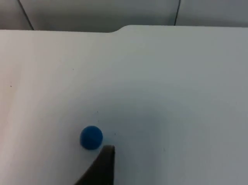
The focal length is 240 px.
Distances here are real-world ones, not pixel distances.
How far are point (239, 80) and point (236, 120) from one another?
0.331 feet

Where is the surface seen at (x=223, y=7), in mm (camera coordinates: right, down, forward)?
(250, -232, 601)

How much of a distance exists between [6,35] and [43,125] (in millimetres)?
276

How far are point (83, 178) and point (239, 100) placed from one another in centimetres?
49.5

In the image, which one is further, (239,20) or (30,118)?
(239,20)

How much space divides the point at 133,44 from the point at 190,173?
0.324 metres

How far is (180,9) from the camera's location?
2.007 feet

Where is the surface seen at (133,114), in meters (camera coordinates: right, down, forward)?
(0.021, 0.032, 0.487)

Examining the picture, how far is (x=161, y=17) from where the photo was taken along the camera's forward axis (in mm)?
636

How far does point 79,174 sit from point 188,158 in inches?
7.99

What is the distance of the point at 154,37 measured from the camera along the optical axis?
1.937ft

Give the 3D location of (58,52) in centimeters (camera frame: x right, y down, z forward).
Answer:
(-15.7, -11.2, 56.7)

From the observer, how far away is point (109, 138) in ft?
1.515

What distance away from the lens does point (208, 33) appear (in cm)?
59.6

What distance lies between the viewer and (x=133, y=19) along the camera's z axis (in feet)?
2.114

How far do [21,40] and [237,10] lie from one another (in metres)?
0.547

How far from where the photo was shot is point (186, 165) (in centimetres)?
43.8

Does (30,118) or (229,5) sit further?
(229,5)

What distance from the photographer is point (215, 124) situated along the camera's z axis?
0.477 meters

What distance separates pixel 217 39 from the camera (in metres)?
0.587
